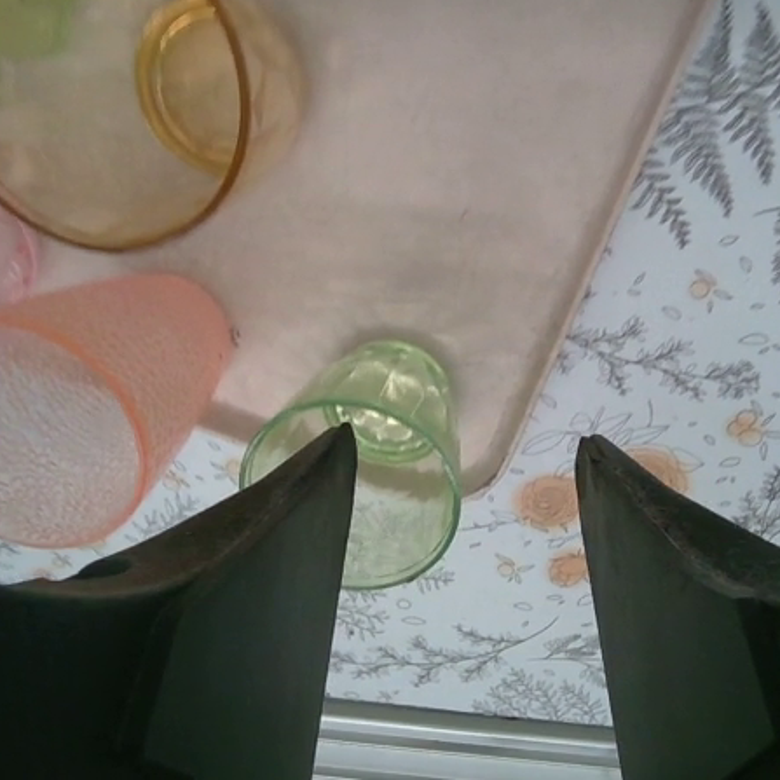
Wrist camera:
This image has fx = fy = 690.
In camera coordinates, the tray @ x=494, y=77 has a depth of 247 mm.
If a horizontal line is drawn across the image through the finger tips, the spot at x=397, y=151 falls above it.
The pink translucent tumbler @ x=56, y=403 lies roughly 128 mm from the fingertips.
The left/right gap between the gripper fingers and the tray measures 9 mm to the right.
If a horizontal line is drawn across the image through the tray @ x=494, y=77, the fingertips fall below it.
